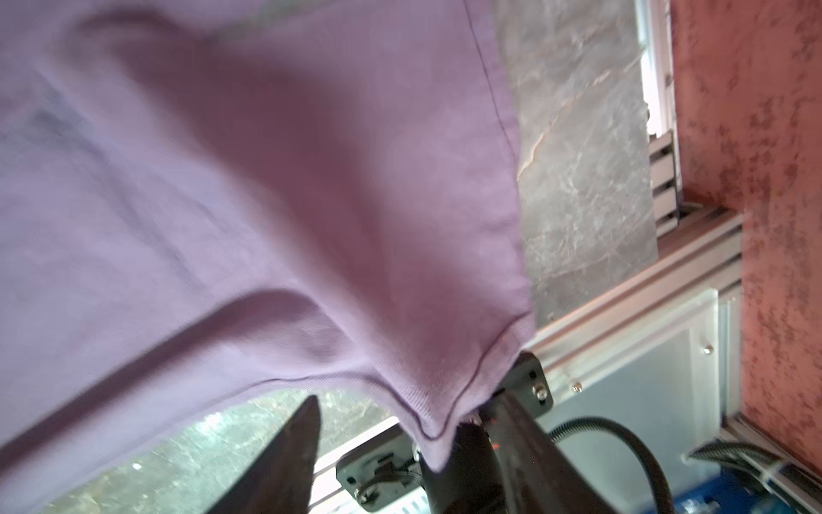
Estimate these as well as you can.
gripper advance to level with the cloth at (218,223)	0.10 metres.
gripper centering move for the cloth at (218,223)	Left 0.11 metres, up 0.03 metres.
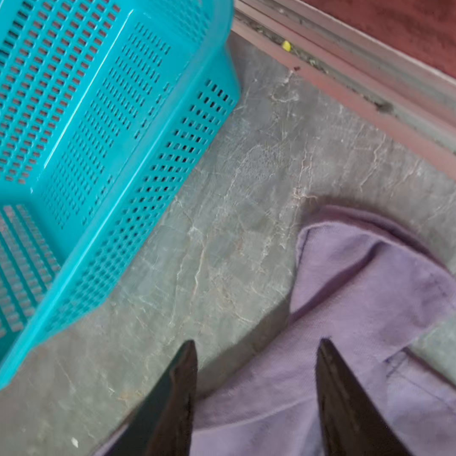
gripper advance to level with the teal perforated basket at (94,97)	0.32 metres.
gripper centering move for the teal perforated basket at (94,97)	Left 0.21 metres, up 0.03 metres.
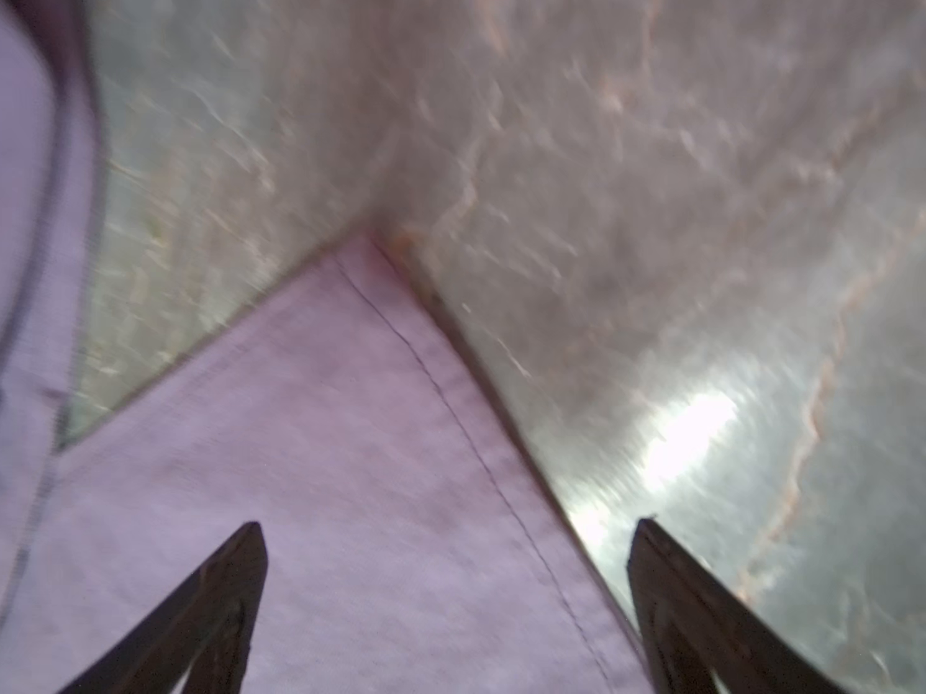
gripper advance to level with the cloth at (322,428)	0.06 metres.
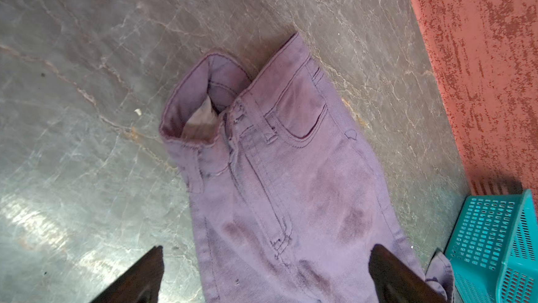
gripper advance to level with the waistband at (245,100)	0.12 metres.
